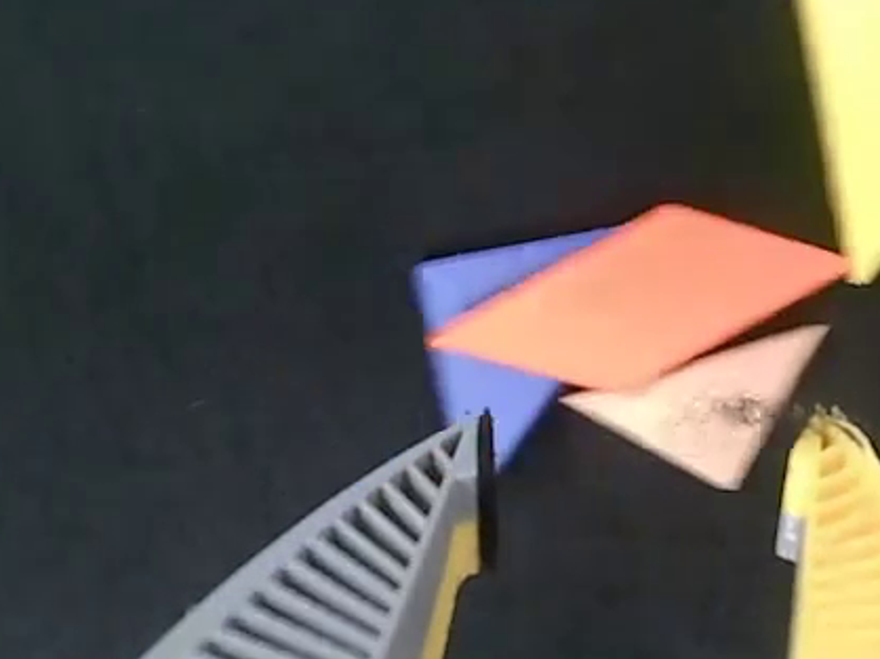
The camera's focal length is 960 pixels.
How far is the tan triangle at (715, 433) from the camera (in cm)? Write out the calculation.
True size ~ 2.4 cm
Edge pixels: (694, 362), (732, 489)
Size in pixels = sqrt((732 - 694)**2 + (489 - 362)**2) = 133 px
Depth = focal length * true size / size in pixels = 960 * 2.4 / 133 = 17.3 cm
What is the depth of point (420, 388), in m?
0.188
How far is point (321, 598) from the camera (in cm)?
9.6
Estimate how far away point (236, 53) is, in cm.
18.8
